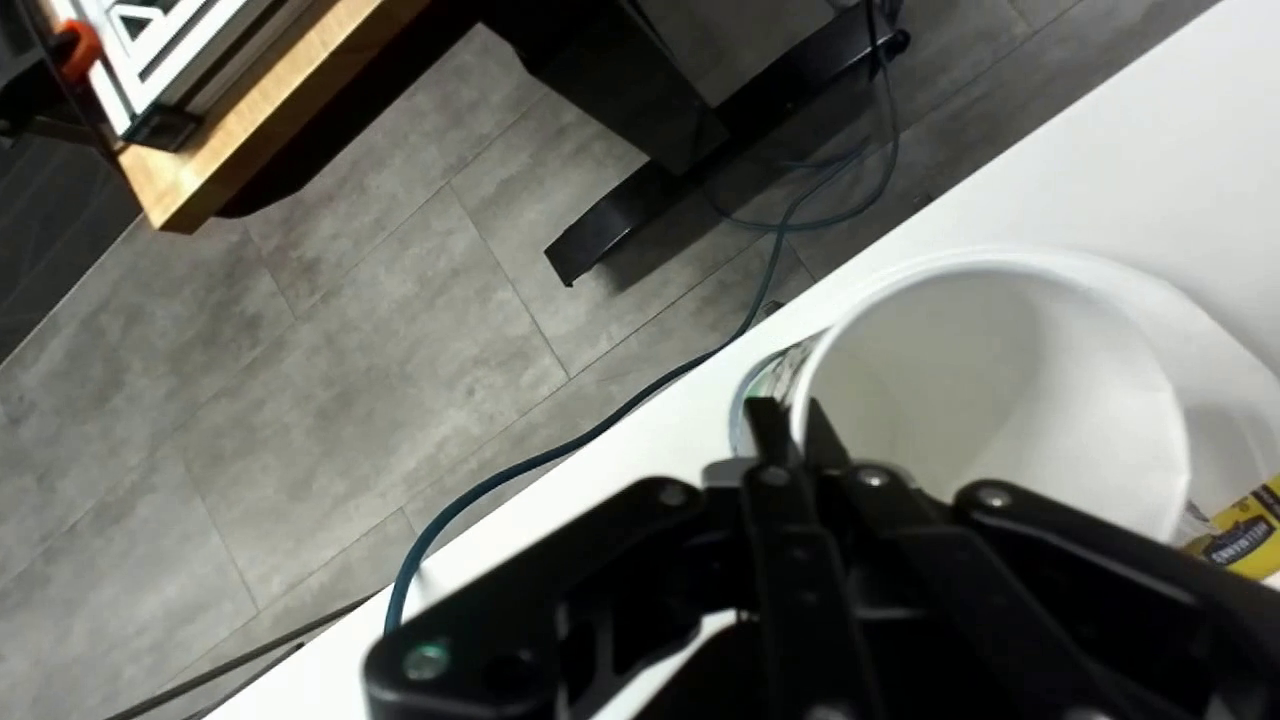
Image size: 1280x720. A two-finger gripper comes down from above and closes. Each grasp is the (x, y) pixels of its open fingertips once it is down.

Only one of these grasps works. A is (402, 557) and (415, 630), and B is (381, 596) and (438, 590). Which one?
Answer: B

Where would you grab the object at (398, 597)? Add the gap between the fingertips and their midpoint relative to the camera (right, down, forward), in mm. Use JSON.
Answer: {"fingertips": [[385, 590], [431, 580]], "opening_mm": 34, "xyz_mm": [-136, 128, 421]}

